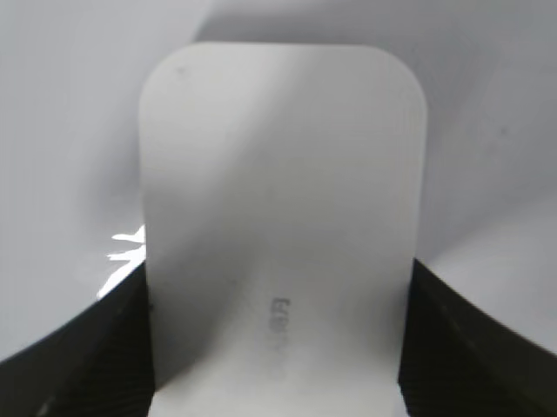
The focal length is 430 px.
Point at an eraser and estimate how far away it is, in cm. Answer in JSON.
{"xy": [278, 226], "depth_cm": 9.6}
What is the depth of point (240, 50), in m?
0.088
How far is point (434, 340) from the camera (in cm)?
8.7
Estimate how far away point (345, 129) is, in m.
0.091
